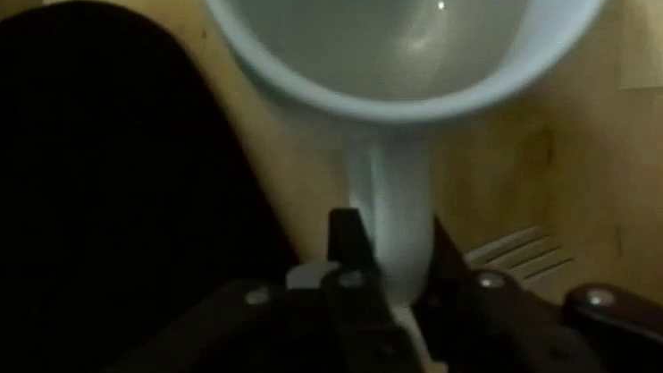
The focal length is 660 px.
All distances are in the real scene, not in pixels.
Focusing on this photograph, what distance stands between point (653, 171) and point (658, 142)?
10mm

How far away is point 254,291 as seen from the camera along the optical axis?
0.391 ft

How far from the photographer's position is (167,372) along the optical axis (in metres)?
0.096

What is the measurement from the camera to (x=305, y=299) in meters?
0.130

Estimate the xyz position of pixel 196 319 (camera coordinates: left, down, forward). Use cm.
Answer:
(2.3, 2.3, 11.1)

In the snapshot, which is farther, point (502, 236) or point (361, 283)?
point (502, 236)

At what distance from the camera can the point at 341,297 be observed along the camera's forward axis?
122mm

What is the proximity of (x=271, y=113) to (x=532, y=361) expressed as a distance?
0.148 meters

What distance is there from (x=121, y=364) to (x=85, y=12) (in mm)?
147

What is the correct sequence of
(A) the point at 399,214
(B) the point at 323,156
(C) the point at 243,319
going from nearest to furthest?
(C) the point at 243,319 < (A) the point at 399,214 < (B) the point at 323,156

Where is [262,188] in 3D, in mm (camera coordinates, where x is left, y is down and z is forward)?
(25, 1, 234)

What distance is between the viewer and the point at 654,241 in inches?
10.16

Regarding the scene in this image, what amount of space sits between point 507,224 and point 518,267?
0.64 inches

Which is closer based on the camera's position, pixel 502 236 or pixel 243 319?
pixel 243 319

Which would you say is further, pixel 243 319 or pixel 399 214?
pixel 399 214

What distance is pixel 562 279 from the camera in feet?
0.840

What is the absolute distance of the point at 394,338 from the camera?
0.103 metres

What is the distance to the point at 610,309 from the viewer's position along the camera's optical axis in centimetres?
12.1

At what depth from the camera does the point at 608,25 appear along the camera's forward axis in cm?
23.7

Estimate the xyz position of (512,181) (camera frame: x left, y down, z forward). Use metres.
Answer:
(-0.065, -0.002, 0.246)

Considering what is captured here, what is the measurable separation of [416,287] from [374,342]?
4.9 cm

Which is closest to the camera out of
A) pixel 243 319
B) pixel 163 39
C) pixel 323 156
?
pixel 243 319
